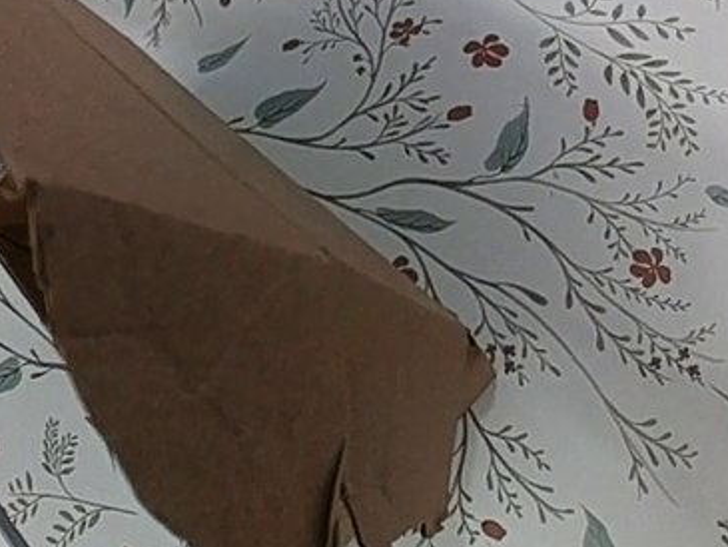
**what is distance of pixel 619,106 to the camera
Measure in centimeters.**
23.2 centimeters

**So how far away from us is pixel 663,366 in this picture, in centimeters?**
20.5 centimeters

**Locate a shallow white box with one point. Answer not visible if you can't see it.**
not visible

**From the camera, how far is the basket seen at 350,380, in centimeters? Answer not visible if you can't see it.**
not visible

**Can you tell how far the box seen at 226,366 is from the camera, in centimeters? Answer not visible if you can't see it.**
6.5 centimeters

